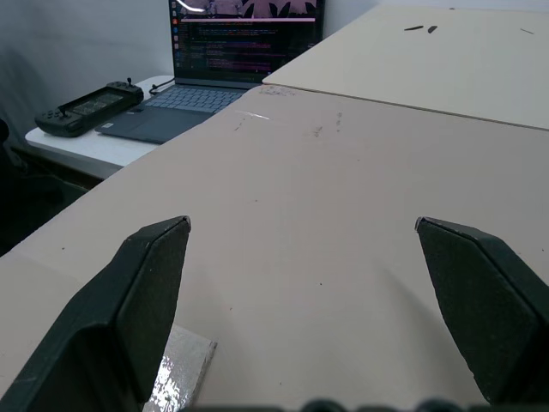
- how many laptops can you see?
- there is one laptop.
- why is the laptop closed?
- it's actually open
- Find the real distance, not the image one, between the black controller at (90,107) and point (165,306). Use a full sentence.
- A straight line from the black controller at (90,107) to point (165,306) would be 28.2 inches long.
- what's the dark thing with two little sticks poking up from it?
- a handheld controller
- please estimate depth for point (165,306)
Use a full sentence.
- From where the picture was taken, point (165,306) is about 3.2 inches away.
- Guess how far the black controller at (90,107) is from the lens. Use a full sentence.
- The depth of the black controller at (90,107) is 26.4 inches.
